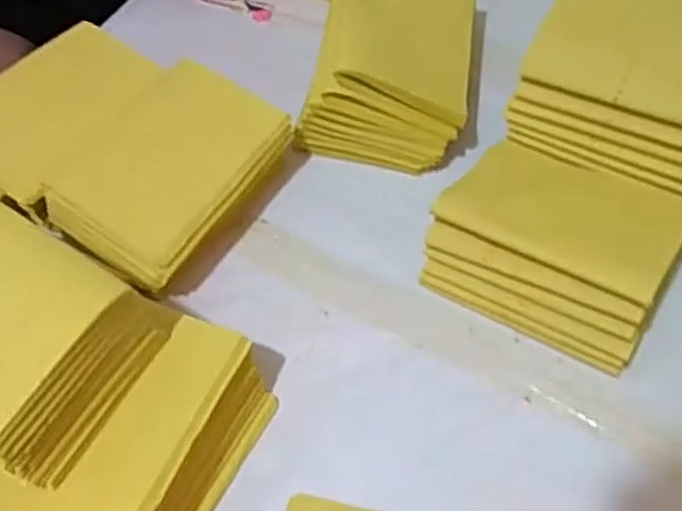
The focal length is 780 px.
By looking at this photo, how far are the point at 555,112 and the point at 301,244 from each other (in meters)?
0.23

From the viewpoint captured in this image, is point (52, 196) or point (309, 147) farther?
point (309, 147)

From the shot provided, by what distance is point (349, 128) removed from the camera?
62.8cm

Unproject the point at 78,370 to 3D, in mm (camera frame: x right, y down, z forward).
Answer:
(-152, 66, 463)

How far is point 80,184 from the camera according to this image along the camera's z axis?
0.60 m

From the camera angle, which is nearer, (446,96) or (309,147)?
(446,96)

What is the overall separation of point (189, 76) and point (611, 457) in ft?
1.41

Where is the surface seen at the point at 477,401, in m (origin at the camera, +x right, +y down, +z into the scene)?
(0.098, 0.104, 0.559)

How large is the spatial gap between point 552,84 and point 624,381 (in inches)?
8.70

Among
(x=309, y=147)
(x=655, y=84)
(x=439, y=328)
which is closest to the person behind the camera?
(x=655, y=84)

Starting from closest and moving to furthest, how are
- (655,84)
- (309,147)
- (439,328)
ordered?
(655,84), (439,328), (309,147)

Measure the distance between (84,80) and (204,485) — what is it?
34.2 cm

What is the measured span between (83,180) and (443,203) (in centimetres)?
27.6

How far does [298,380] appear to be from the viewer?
0.58 m

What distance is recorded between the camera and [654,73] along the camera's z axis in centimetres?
53.0

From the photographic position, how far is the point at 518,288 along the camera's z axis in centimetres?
54.6

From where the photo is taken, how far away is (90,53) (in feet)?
2.16

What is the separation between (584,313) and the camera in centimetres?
52.3

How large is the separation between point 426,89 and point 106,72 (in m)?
0.27

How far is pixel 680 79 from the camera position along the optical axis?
20.57 inches

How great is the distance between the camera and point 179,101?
621 millimetres

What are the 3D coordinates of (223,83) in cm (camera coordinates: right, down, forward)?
(-9.4, -13.8, 62.2)

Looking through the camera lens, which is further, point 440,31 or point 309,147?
point 309,147
